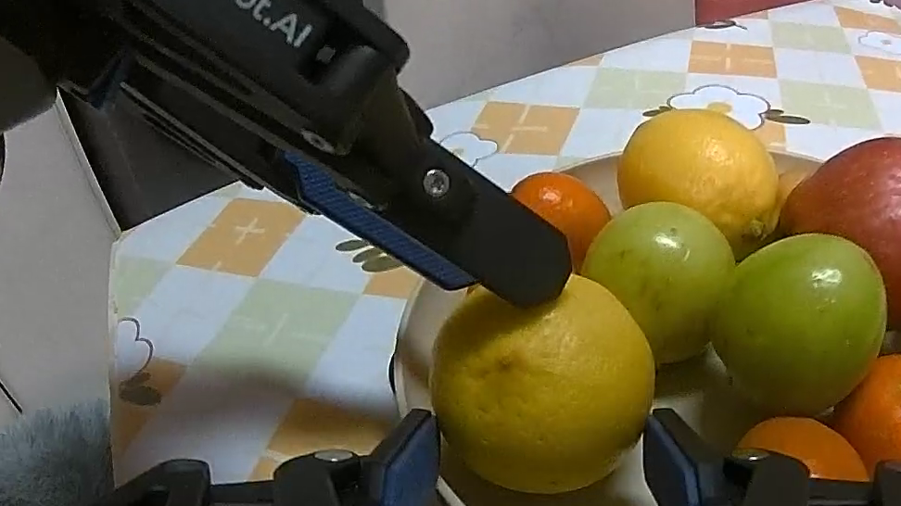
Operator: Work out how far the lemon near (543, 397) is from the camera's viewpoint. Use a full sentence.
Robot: Measured from the camera, the lemon near (543, 397) is 0.126 metres away.
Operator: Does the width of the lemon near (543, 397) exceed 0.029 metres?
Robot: Yes.
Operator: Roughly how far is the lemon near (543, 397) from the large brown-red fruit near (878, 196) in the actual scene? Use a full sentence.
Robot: Measured point to point, the lemon near (543, 397) and the large brown-red fruit near (878, 196) are 0.120 metres apart.
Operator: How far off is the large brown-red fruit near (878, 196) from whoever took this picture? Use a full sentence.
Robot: The estimated depth of the large brown-red fruit near (878, 196) from the camera is 0.182 metres.
